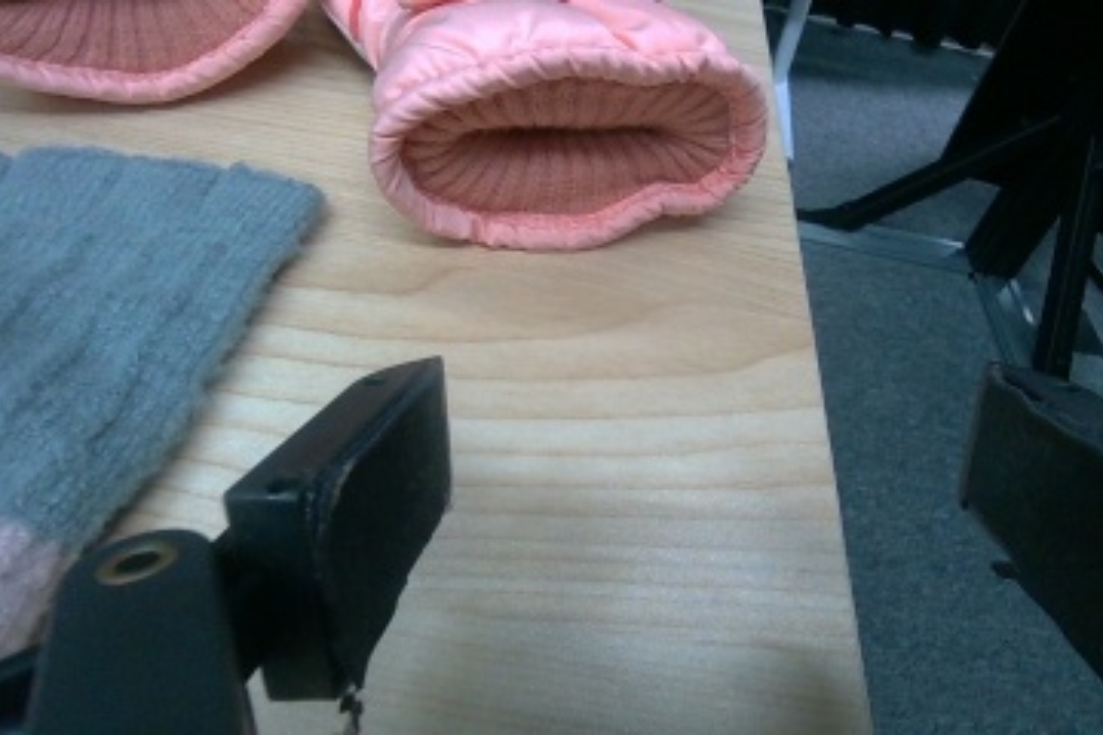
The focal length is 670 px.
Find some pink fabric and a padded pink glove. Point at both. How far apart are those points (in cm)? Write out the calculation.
Pink fabric: pixel (136, 53), depth: about 18.3 cm
Padded pink glove: pixel (571, 124), depth: about 15.5 cm
Gap in the image plane: about 12.7 cm
Depth gap = 18.3 - 15.5 = 2.8 cm
Straight-line distance = sqrt(gap in the image plane^2 + depth gap^2) = sqrt(12.7^2 + 2.8^2) = 13.0 cm
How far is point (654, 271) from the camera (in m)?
0.18
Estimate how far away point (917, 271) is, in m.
1.20
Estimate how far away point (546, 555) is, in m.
0.12
